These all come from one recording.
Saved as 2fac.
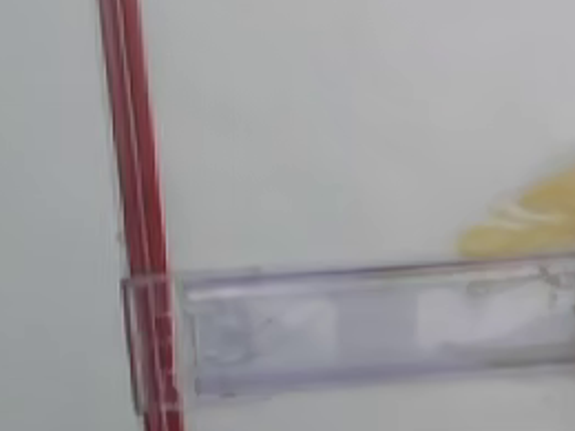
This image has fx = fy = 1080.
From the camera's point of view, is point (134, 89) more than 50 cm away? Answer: no
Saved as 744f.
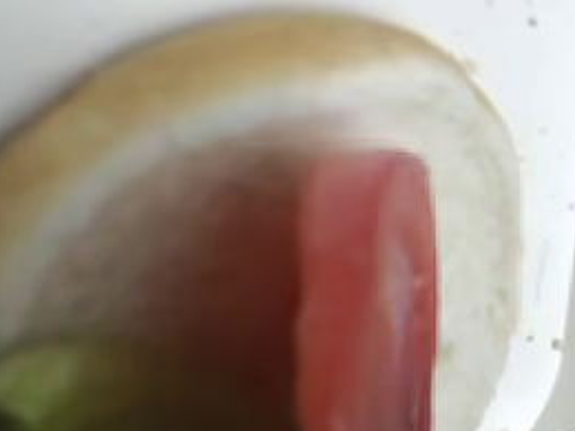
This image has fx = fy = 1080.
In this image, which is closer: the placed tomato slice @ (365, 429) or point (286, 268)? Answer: the placed tomato slice @ (365, 429)
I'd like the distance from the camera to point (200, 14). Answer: 12.1 cm
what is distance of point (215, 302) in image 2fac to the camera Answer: 31.4 cm
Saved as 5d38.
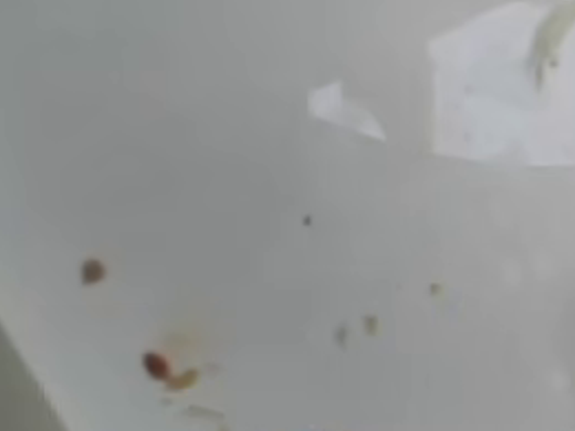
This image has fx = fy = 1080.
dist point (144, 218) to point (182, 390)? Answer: 3.3 cm
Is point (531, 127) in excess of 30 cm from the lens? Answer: no
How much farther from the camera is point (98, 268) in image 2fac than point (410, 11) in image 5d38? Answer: 15.2 cm
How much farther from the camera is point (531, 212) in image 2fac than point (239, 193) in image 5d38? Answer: 12.7 cm
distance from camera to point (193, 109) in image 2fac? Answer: 30.9 cm
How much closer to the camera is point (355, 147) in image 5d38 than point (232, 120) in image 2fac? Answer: 13.5 cm
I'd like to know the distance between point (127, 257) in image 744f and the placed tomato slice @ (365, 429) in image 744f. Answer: 3.2 cm
